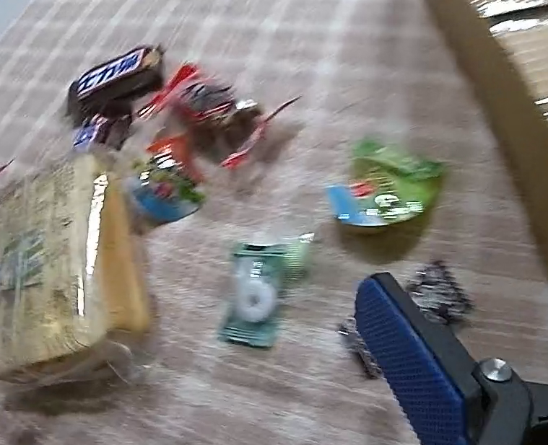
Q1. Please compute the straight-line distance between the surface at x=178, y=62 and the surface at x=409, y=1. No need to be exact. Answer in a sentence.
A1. As the crow flies, the surface at x=178, y=62 to the surface at x=409, y=1 is 17 cm.

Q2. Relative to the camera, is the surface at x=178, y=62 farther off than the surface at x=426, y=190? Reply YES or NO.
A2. YES

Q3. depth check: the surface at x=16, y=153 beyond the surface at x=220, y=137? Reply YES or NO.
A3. YES

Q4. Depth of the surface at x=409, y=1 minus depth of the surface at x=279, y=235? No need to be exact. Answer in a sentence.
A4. The depth of the surface at x=409, y=1 minus the depth of the surface at x=279, y=235 comes out to 6 cm.

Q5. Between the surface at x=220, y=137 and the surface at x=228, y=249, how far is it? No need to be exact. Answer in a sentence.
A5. Measured in 3D, the distance from the surface at x=228, y=249 to the surface at x=220, y=137 is 6 cm.

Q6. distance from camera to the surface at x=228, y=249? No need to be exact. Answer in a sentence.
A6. The surface at x=228, y=249 sits 21 cm from the camera.

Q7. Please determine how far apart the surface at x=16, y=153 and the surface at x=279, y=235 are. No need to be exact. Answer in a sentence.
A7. The direct distance between the surface at x=16, y=153 and the surface at x=279, y=235 works out to 20 cm.

